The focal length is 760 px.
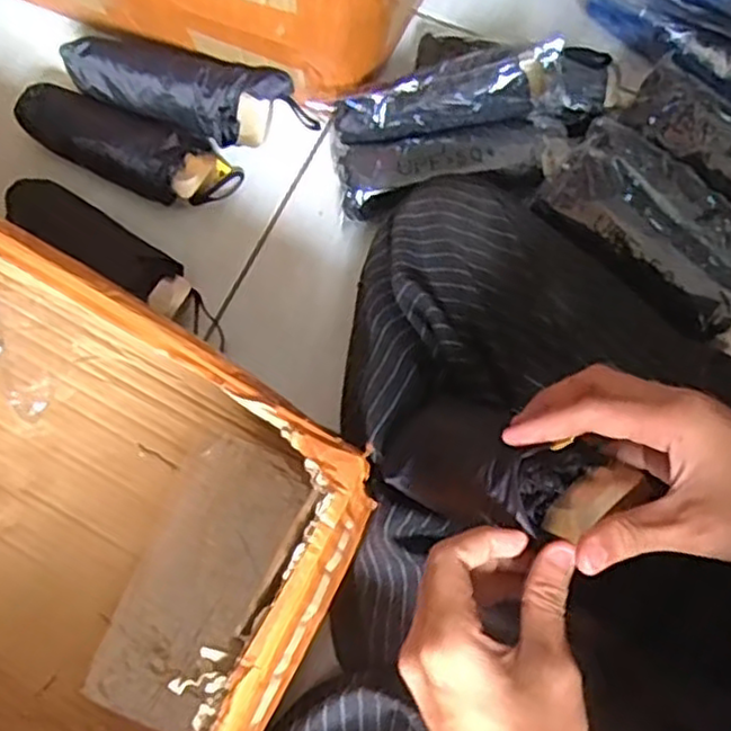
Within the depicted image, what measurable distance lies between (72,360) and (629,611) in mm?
446

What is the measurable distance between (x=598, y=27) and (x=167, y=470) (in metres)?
0.545

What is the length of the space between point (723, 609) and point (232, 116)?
19.91 inches

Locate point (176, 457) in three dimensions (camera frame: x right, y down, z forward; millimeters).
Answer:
(-145, 71, 580)

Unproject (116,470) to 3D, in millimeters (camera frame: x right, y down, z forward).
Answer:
(-190, 80, 579)

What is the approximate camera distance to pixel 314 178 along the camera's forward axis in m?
0.653

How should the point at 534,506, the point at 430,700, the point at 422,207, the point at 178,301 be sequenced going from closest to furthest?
1. the point at 430,700
2. the point at 534,506
3. the point at 422,207
4. the point at 178,301

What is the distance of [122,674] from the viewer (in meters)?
0.532

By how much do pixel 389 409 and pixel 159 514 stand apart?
0.682 feet

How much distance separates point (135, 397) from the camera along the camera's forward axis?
59.5 centimetres

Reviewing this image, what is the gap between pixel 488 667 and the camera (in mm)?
299

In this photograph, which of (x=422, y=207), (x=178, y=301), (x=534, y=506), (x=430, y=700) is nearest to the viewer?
(x=430, y=700)

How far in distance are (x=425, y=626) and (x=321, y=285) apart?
1.219 ft

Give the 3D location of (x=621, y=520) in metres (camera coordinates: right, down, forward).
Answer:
(0.109, 0.066, 0.324)

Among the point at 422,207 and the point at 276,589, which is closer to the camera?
the point at 276,589

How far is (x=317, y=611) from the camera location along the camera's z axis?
0.439 meters

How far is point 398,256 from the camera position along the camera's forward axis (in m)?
0.511

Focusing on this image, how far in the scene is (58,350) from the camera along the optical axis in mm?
607

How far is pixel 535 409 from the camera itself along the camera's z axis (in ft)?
1.239

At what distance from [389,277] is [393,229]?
1.53 inches

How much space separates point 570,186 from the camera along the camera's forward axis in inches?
21.71

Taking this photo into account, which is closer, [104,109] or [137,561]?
[137,561]

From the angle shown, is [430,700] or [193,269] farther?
[193,269]
